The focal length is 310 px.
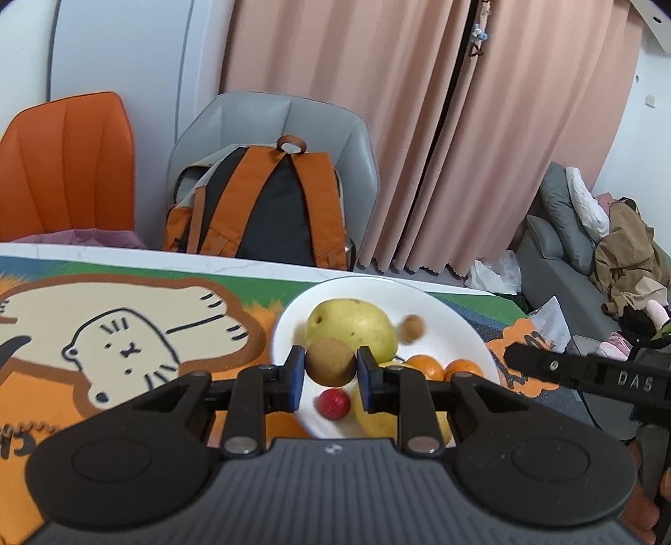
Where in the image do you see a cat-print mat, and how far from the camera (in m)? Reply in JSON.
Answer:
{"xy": [126, 336], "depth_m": 0.240}

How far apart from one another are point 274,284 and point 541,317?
61.29 inches

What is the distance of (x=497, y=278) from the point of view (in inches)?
68.68

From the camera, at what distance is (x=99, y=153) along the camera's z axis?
24.02 inches

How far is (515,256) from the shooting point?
5.751 feet

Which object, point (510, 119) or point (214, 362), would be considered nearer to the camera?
point (214, 362)

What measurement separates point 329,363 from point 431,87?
4.639 ft

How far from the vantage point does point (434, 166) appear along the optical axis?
1.38 m

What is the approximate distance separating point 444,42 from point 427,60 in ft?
0.44

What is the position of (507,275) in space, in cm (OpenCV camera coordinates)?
(109.1, -2.5, 172.4)

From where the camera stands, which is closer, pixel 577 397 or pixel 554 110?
pixel 577 397

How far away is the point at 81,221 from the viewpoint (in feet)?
2.21

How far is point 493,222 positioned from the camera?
1.67 m

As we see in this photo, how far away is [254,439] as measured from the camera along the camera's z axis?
0.06 m

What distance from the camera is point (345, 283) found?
1.018 ft

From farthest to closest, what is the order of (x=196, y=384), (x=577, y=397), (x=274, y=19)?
(x=274, y=19)
(x=577, y=397)
(x=196, y=384)

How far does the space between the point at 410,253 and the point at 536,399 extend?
149.0 centimetres

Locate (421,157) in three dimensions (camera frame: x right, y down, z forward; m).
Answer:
(0.417, -0.569, 1.338)
